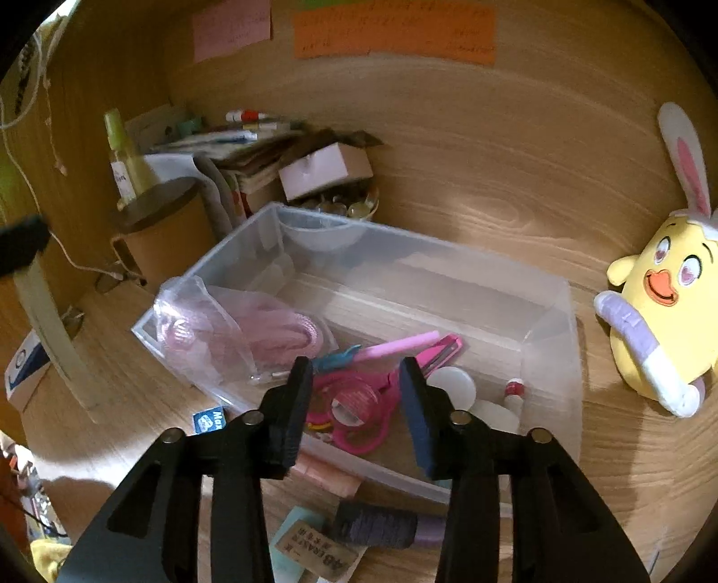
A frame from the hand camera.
the pink stick at pixel (x=328, y=476)/the purple-capped tube at pixel (x=382, y=525) farther from lens	the pink stick
the round pink jar at pixel (x=352, y=402) depth value	16.2 centimeters
the small box at pixel (x=323, y=171) distance from viewpoint	23.2 centimeters
depth reading for pixel (x=499, y=302)	19.8 centimeters
the purple-capped tube at pixel (x=382, y=525)–the pink stick at pixel (x=328, y=476) distance	4.5 centimeters
measured depth of the brown cylinder can at pixel (x=166, y=229)	18.4 centimeters
camera range to pixel (x=126, y=385)	18.6 centimeters
